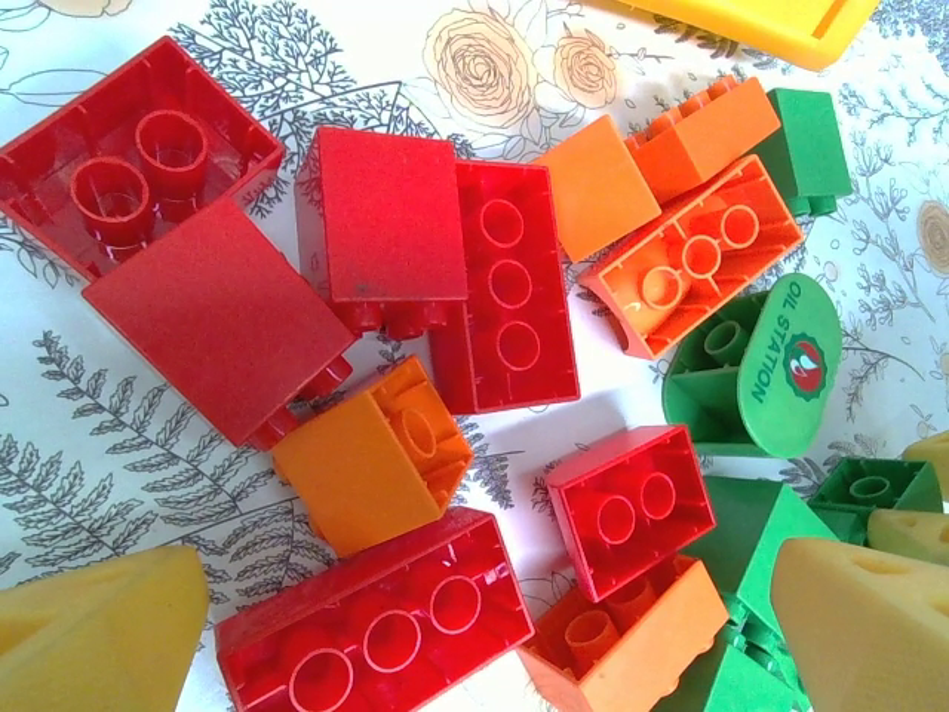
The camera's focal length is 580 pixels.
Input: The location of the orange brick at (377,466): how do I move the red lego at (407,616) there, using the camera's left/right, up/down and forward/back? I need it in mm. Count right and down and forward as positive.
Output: [-6, -34, -4]
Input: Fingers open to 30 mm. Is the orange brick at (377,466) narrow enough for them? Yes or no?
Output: No
